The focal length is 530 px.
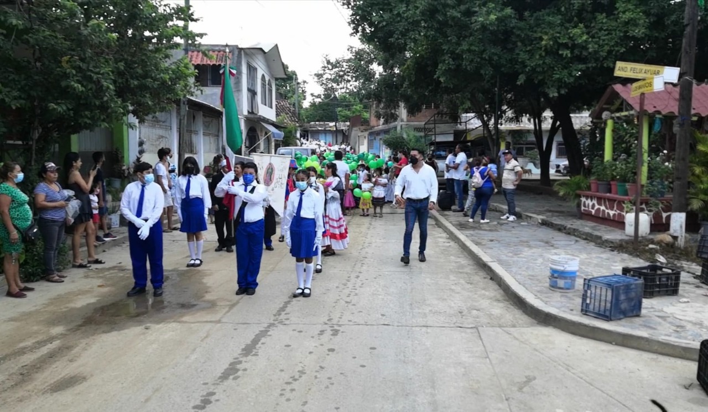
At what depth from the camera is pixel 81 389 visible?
4.13 meters

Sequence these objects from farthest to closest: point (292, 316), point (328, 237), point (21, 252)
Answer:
point (328, 237), point (21, 252), point (292, 316)

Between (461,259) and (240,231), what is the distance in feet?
14.2

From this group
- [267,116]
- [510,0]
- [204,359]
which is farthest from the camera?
[267,116]

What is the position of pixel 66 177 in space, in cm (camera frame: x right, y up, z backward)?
(-470, 46, -865)

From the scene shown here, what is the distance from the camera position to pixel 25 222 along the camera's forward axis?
6871 millimetres

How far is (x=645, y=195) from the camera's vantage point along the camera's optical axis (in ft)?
34.2

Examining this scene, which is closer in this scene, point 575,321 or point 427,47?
point 575,321

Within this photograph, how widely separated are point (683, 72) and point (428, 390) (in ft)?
26.3

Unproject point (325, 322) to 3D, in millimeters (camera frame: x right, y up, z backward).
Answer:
(-311, -1275, -5777)

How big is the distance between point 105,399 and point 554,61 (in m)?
14.1

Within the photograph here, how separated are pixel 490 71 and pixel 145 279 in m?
11.8

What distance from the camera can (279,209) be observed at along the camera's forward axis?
965cm

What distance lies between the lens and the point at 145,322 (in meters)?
5.84

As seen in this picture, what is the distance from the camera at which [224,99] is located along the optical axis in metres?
10.7

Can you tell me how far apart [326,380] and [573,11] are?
1416 centimetres

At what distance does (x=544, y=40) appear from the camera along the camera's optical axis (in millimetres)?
14570

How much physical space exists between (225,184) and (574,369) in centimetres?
553

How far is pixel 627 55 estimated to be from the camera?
49.3ft

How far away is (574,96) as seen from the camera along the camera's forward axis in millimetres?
20078

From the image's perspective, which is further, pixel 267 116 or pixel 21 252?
pixel 267 116

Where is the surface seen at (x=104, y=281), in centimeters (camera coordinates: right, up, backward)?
(-369, -111, -782)

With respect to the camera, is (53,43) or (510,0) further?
(510,0)
